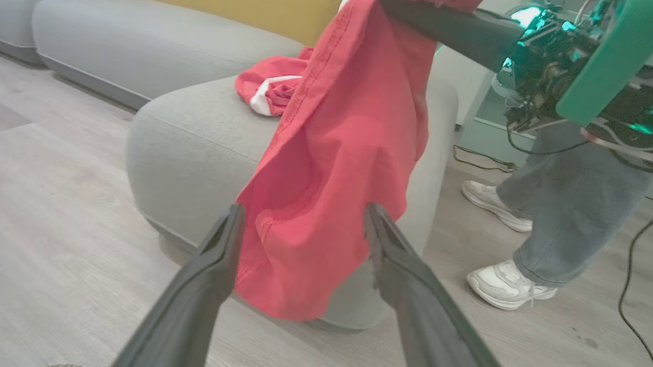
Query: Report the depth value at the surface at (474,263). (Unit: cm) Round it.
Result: about 91 centimetres
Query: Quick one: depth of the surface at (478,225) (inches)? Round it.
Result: about 43 inches
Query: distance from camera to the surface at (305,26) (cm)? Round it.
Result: about 133 centimetres
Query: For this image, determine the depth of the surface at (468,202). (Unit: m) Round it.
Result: about 1.21 metres
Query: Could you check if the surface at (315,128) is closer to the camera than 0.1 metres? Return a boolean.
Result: false
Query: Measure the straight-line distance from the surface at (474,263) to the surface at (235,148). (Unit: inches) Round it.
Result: about 31 inches
